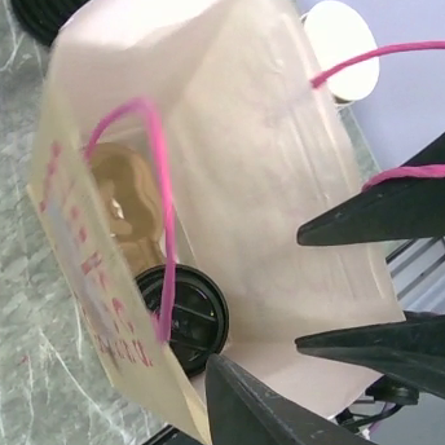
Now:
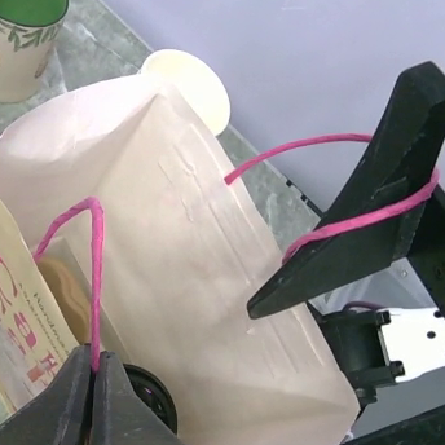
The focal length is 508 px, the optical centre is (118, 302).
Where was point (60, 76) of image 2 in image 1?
hidden
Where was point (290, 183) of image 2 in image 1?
hidden
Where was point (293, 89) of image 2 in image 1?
[431, 94]
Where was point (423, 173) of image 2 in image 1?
moved
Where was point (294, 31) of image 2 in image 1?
out of view
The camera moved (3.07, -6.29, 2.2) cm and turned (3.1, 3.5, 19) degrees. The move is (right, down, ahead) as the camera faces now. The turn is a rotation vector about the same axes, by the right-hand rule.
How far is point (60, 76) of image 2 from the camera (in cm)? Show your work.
Match in image 1: hidden, so can't triangulate
Estimated depth ≈ 60.3 cm
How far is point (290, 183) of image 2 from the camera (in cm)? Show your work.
Match in image 1: hidden, so can't triangulate
Estimated depth ≈ 71.2 cm
